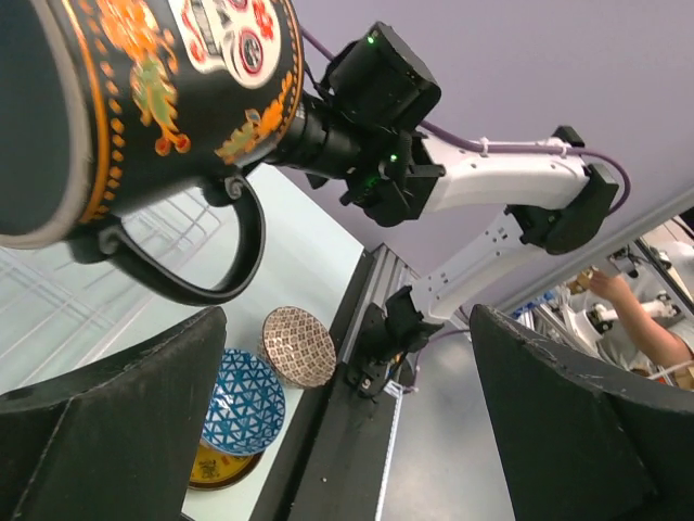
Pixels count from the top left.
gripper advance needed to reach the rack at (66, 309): 17 centimeters
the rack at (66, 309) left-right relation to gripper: left
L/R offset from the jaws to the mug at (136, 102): 6 centimeters left
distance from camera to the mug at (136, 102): 11 centimeters
